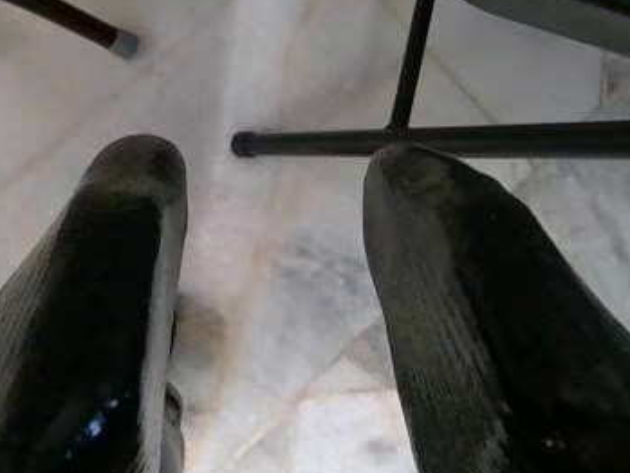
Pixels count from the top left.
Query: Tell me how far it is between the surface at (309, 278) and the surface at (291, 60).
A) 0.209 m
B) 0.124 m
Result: A
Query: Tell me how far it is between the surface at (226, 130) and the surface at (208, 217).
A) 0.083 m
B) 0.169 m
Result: A
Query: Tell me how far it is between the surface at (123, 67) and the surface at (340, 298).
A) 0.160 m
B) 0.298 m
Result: B
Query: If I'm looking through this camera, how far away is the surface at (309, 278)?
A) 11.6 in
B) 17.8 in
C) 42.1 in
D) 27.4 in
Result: D
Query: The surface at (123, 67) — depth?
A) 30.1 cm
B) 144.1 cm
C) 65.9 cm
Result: C
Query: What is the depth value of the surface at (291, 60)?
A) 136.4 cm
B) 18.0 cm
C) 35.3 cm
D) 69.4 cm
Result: D
